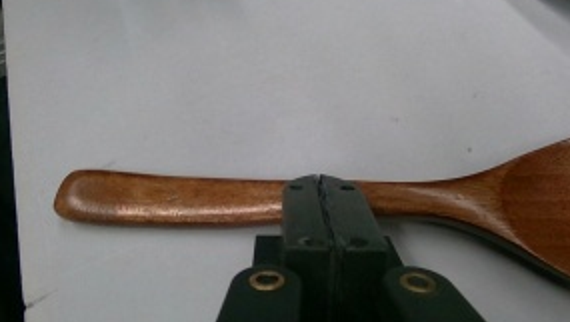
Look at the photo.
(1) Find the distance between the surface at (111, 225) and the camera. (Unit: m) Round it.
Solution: 0.12
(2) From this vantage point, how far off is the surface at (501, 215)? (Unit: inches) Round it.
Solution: 4
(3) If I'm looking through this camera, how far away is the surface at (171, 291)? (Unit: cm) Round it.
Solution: 11
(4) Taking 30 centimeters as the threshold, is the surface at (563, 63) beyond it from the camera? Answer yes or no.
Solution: no
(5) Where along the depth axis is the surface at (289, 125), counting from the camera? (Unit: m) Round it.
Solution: 0.13
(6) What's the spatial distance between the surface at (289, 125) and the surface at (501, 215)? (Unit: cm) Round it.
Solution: 6
